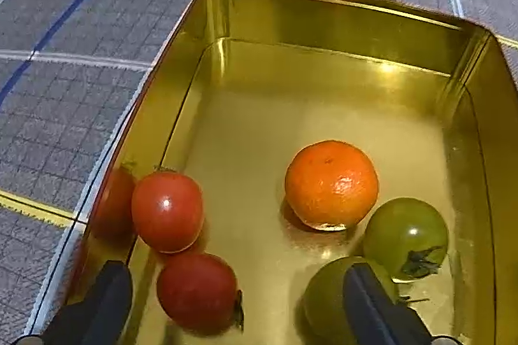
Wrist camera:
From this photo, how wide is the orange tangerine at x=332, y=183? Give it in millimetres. 40
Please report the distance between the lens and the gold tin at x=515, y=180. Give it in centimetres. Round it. 15
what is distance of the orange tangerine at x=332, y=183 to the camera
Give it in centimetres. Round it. 15
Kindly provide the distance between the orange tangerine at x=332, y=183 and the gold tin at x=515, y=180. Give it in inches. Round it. 4
